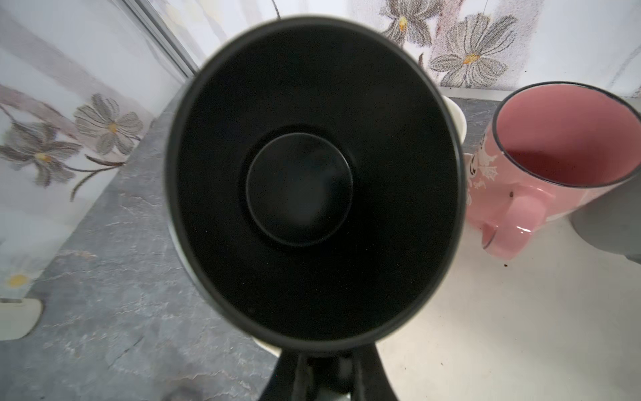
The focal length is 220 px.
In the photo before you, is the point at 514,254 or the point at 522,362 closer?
the point at 514,254

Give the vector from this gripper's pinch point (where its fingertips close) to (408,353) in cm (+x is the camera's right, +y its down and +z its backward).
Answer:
(7.8, 9.6, -12.6)

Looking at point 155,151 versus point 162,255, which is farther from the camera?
point 155,151

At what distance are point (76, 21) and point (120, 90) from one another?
4.22 inches

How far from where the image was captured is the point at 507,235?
0.499 feet

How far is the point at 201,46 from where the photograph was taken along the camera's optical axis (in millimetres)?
495

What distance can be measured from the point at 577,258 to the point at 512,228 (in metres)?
0.145

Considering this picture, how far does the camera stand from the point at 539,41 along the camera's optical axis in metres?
0.289

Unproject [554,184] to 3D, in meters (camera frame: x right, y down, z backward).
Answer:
(0.141, -0.005, -0.142)

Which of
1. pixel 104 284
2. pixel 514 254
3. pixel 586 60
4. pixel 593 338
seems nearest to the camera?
pixel 514 254

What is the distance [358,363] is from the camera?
6.3 cm

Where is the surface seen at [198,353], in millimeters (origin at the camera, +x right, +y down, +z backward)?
(-155, 177, -266)

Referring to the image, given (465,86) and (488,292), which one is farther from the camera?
(465,86)

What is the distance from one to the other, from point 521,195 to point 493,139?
42 mm

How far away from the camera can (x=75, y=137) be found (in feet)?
1.354

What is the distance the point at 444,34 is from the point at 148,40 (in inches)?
22.68

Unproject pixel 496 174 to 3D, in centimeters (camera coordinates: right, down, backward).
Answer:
(12.8, -1.3, -17.3)

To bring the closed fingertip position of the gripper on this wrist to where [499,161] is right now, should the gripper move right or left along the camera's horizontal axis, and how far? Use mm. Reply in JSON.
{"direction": "right", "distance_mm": 125}

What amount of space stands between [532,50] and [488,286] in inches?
11.60

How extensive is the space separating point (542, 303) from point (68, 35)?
0.747 metres

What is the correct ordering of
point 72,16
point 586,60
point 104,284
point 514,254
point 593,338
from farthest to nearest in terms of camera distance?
point 72,16 → point 104,284 → point 586,60 → point 593,338 → point 514,254

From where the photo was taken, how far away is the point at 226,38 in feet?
1.501

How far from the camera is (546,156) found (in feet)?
0.661

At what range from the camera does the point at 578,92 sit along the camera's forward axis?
16.6cm

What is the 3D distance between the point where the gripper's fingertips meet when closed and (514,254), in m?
0.143

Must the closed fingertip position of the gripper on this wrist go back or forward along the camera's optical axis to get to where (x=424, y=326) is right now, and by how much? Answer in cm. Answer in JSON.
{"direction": "forward", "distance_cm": 13.1}

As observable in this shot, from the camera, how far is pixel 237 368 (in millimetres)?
250
